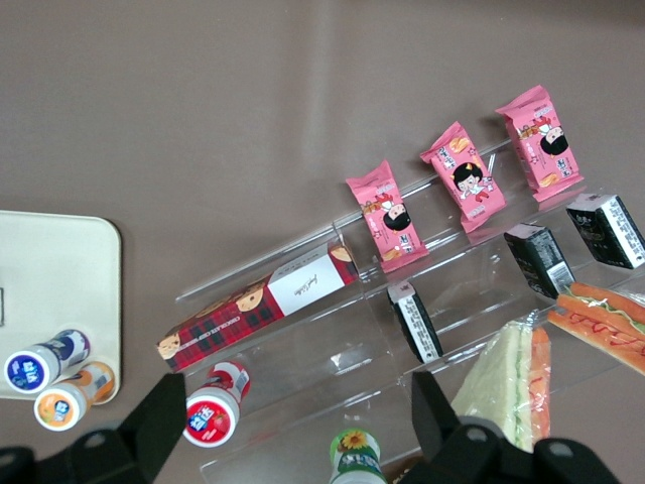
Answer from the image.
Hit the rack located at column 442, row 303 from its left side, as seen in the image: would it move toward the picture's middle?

no

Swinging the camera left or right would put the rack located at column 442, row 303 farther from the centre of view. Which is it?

left

